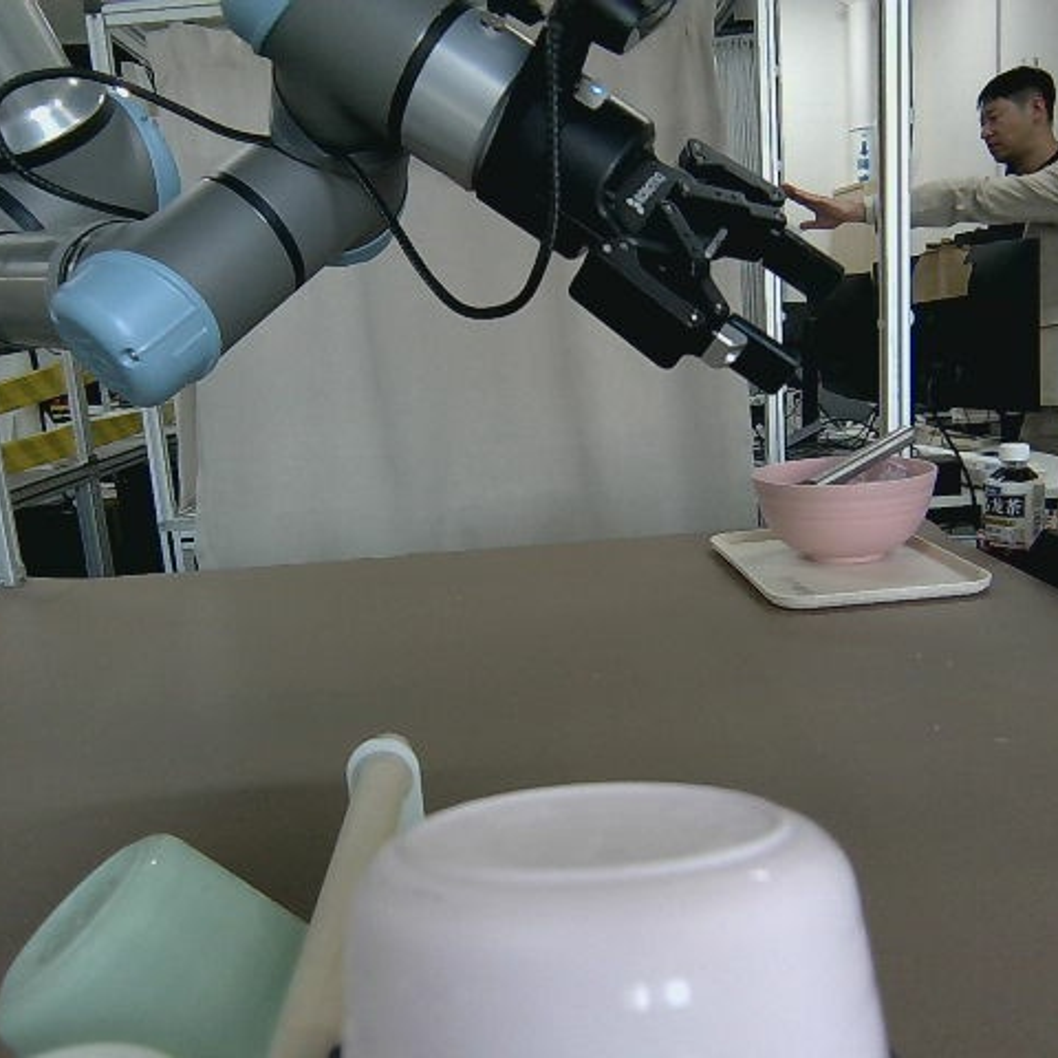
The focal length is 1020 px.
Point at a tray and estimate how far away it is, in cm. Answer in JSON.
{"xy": [918, 571], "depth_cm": 104.6}
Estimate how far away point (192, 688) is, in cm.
88.7
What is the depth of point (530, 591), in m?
1.11
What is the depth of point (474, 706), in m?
0.79
